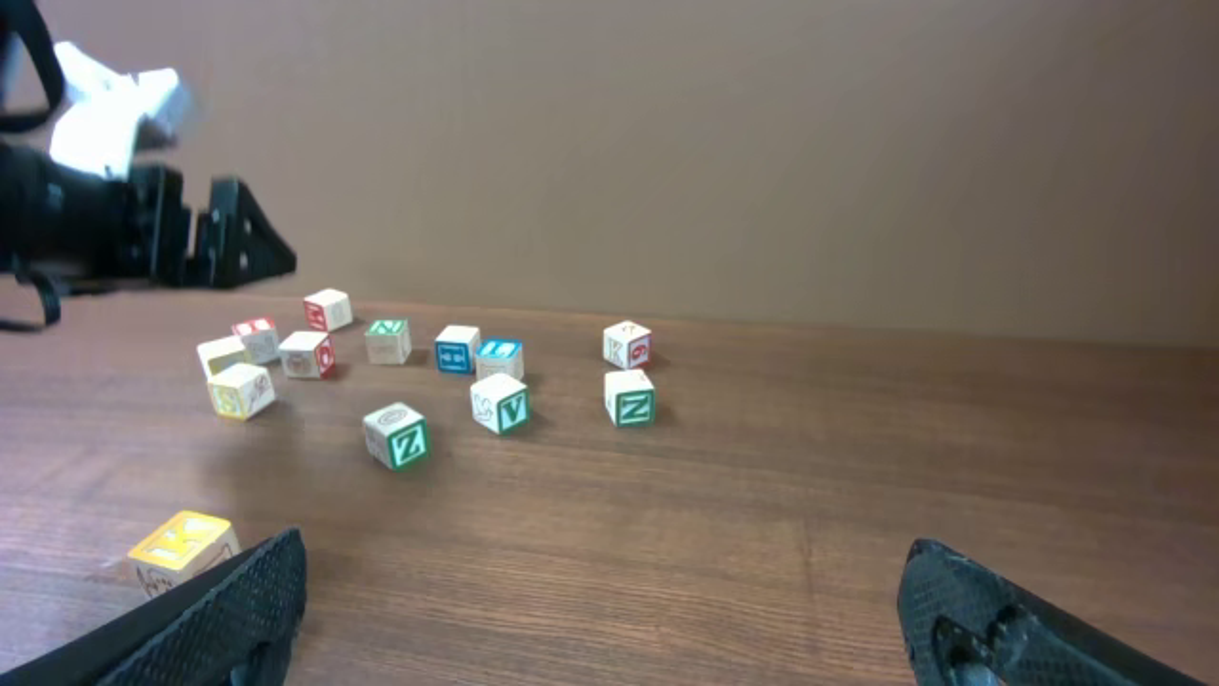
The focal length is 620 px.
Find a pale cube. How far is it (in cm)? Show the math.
Location: (498, 393)
Endpoints: (496, 374), (504, 432)
Apparent size = sqrt((504 - 496)^2 + (432 - 374)^2) = 59 px
Physical size: about 4.3 cm
Depth = focal length * physical size / apparent size = 620 * 4.3 / 59 = 45.2 cm
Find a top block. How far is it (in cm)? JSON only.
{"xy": [328, 305], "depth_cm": 59.2}
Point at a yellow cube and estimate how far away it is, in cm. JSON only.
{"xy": [187, 545], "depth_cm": 27.4}
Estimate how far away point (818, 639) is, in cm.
29.8
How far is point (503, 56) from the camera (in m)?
0.55
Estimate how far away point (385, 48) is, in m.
0.56
